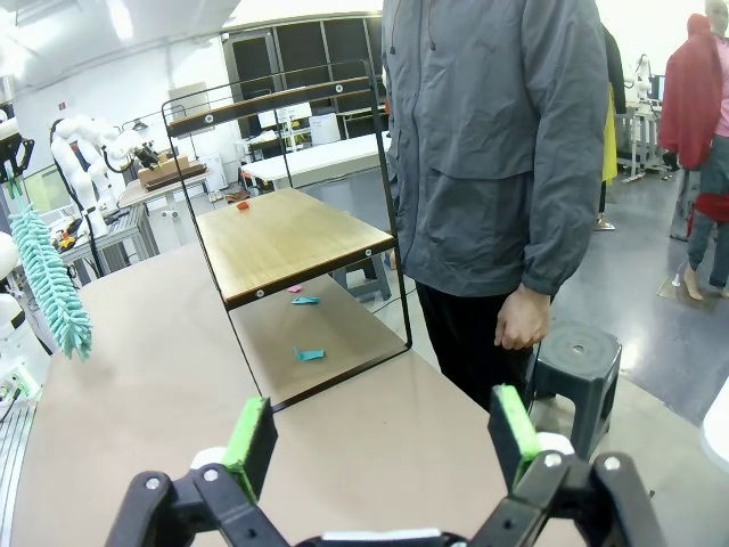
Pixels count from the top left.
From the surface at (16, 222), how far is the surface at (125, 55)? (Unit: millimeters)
About 5714 millimeters.

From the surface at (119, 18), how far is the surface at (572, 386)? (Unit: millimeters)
About 5194 millimeters.

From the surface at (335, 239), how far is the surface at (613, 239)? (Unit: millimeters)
About 2384 millimeters.

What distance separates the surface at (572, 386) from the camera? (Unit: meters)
The camera is 1.012 meters from the surface at (572, 386).

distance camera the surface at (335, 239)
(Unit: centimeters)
It's roughly 48.9 centimeters from the lens.

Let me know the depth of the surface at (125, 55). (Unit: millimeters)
Close to 4435 millimeters.

